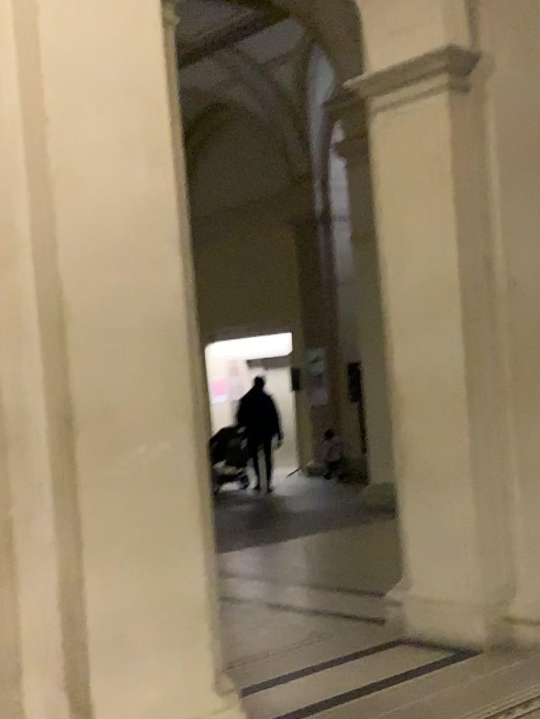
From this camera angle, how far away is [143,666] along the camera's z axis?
3.86 meters

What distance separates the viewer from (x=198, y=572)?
4.05 meters

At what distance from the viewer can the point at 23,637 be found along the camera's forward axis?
3.95 m

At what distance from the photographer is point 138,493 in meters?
3.95

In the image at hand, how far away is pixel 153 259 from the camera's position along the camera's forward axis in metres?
4.04

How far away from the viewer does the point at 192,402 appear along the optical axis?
4.10m

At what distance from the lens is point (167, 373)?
4029 mm

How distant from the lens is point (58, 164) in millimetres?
3838
